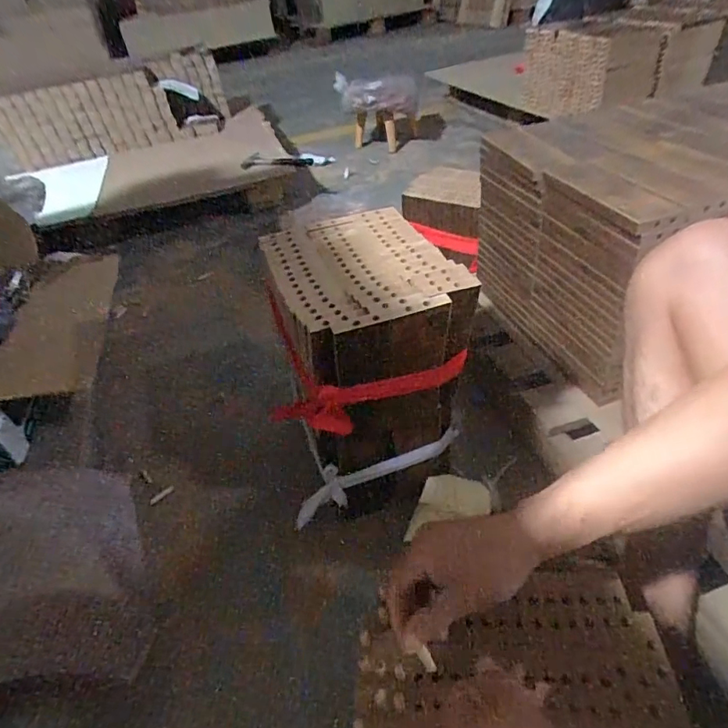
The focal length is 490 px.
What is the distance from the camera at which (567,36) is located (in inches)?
54.92

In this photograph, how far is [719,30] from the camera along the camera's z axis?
1345mm

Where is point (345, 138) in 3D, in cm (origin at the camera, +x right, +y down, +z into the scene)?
(-8.6, -105.9, 230.4)

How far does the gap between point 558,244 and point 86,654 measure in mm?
800

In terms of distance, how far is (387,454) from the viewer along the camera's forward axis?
681 millimetres

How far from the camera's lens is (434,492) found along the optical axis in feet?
2.31

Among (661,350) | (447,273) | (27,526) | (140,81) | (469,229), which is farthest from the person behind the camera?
(140,81)

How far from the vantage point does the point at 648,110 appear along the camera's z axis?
0.76m

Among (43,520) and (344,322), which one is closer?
(344,322)

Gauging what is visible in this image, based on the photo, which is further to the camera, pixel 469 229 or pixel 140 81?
pixel 140 81

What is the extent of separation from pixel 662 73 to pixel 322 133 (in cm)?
137.2

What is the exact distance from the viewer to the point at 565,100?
5.058ft

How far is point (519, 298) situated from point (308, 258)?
392mm

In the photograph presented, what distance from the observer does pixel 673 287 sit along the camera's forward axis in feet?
1.45

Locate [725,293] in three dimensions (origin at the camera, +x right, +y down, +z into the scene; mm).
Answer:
(318, -62, 431)

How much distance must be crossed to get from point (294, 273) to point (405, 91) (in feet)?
4.93

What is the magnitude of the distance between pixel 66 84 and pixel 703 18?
1828 millimetres

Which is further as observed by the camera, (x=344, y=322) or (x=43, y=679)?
(x=43, y=679)

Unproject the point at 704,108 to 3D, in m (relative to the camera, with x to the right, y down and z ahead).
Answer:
(0.527, -0.395, 0.758)

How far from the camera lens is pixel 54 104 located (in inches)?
58.62

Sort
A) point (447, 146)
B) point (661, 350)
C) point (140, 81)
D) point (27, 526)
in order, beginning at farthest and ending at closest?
point (447, 146) → point (140, 81) → point (27, 526) → point (661, 350)

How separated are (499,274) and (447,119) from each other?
1657 mm

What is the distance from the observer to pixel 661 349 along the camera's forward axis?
1.511 feet
